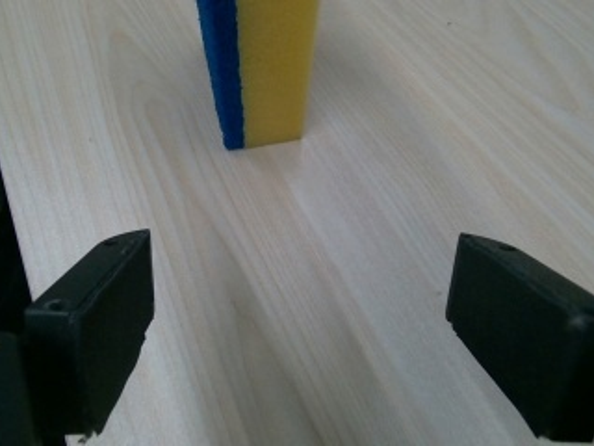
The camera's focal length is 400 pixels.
Give the depth of the spot at 180,77 relative to the camera. Report lengths in centimeters.
Answer:
It's about 19.0 centimetres away.
What distance separates the spot at 4,90 from the camera? Report lengths in centimeters.
Answer:
Maybe 18.2 centimetres.
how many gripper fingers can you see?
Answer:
there are two gripper fingers in view.
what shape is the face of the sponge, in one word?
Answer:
rectangular
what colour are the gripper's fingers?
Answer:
the gripper's fingers are black.
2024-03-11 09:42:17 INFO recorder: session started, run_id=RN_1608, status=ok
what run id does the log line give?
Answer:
the run id in the log is RN_1608.
Checking: how far is the sponge located at 262,71 from my camera right now? Report lengths in centimeters.
Answer:
Looks like 14.4 centimetres.
